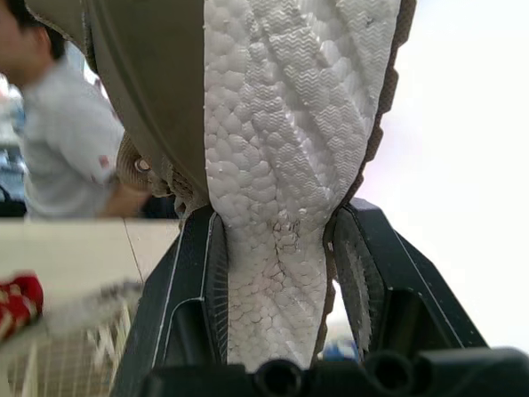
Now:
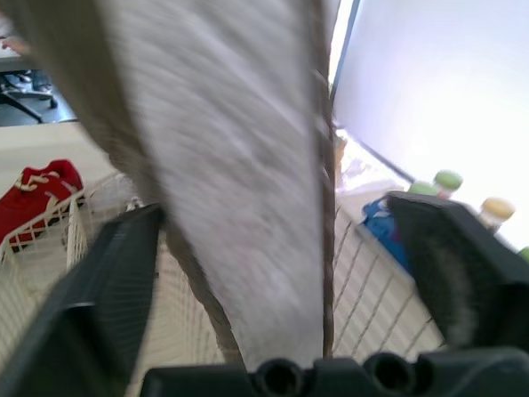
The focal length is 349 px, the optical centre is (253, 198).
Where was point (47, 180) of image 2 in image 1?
[7, 298]
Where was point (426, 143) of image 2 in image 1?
hidden
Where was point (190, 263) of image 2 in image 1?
on the gripper
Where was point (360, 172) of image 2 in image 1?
hidden
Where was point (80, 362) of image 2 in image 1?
on the gripper
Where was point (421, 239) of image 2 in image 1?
on the gripper
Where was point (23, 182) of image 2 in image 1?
out of view
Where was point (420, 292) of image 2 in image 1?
on the gripper
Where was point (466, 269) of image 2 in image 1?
on the gripper
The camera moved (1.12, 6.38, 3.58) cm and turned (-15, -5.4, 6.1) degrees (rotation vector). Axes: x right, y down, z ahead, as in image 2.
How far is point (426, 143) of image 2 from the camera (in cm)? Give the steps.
In image 1: hidden, so can't triangulate
Depth ≈ 86.0 cm
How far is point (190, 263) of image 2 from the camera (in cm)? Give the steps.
In image 1: it moves with the camera, so can't triangulate
Depth ≈ 9.7 cm
